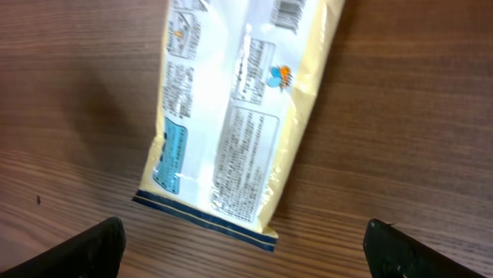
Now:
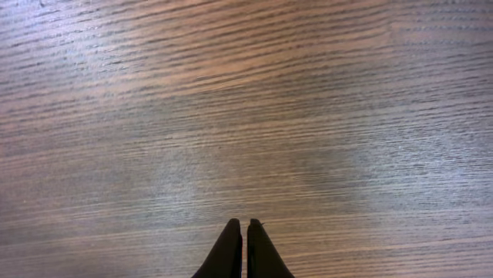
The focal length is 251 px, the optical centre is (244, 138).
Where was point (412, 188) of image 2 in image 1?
out of view
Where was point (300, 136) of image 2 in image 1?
[443, 108]
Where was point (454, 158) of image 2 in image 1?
out of view
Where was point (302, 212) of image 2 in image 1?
[419, 180]
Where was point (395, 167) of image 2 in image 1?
out of view
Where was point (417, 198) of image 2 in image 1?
out of view
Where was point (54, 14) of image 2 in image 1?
out of view
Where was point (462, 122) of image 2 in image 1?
out of view
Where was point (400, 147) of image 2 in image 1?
out of view
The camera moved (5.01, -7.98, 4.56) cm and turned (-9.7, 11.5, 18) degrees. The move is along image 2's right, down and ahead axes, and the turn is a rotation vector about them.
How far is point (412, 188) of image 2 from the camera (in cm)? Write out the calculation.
In image 1: out of view, so can't triangulate
Depth by eye ≈ 13.8 cm
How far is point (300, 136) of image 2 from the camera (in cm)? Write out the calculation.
In image 1: (443, 108)
Lens distortion: small
With the camera's turn undone = (443, 108) rotated by (9.7, -11.5, -18) degrees = (357, 21)
Disparity in y = 21 - 136 = -115 px
Pixels from centre = 21 - 138 = -117 px
Depth = (focal length * move down - pixels from centre * move ahead) / disparity = (251 * (-7.98) - (-117) * 4.56) / (-115) = (-2002.98 - (-533.52)) / (-115) = -1469.46 / (-115) = 12.8 cm
